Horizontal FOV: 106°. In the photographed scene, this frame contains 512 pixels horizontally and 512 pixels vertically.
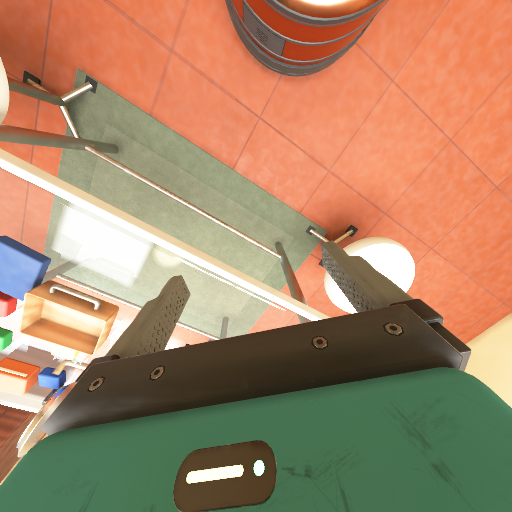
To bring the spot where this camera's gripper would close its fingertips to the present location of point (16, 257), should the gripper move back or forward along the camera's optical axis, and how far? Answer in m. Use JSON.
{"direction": "forward", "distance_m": 0.234}

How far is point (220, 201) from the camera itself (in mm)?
1076

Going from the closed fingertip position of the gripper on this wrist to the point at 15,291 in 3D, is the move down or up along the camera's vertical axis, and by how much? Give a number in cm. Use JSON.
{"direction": "down", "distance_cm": 6.7}

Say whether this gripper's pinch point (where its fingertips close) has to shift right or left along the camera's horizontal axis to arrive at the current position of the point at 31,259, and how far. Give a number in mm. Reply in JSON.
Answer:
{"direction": "left", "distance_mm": 458}

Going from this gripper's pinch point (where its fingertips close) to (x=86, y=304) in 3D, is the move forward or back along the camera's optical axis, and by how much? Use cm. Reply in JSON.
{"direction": "forward", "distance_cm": 27.9}

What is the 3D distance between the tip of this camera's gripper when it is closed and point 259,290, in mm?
326

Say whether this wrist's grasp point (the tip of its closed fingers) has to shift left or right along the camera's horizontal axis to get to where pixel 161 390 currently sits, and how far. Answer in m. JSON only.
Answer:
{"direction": "left", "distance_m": 0.024}

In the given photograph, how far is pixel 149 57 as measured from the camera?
2.717 ft

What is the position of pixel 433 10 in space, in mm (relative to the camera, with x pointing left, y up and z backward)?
(-743, 1027, -795)

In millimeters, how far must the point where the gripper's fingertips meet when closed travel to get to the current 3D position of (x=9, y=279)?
585

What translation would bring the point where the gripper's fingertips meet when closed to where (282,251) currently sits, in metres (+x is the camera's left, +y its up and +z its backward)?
(-0.149, 0.036, -0.891)

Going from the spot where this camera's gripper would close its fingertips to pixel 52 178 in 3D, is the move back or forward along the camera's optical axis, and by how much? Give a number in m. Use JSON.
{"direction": "forward", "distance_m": 0.221}

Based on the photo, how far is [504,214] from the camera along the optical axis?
1178 millimetres

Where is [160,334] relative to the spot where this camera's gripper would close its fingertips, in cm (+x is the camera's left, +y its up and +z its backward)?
(5.3, -3.5, 4.1)

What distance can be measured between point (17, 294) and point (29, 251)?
0.380 ft

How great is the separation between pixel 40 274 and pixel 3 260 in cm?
6.2

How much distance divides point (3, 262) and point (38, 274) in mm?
61

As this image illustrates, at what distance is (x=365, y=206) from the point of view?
113.0cm

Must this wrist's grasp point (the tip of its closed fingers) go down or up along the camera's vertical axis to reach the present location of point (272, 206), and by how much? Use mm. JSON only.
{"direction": "up", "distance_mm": 298}

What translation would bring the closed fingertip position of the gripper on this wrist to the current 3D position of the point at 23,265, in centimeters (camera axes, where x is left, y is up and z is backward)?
(48.0, -0.8, -24.2)
